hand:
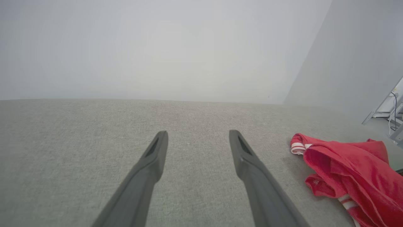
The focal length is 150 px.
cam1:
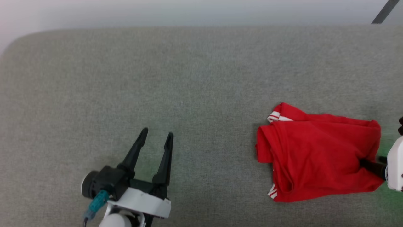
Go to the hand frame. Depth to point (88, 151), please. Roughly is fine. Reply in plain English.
Roughly 8 inches.
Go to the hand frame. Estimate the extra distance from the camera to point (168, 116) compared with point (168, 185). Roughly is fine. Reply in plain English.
Roughly 5 inches farther from the camera.
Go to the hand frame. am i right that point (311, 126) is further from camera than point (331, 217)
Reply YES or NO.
YES.
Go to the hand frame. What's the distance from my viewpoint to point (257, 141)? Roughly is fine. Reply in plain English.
About 11 inches.
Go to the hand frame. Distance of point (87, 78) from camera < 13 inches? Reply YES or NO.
NO.
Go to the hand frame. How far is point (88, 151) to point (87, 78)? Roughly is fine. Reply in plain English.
Just about 14 inches.
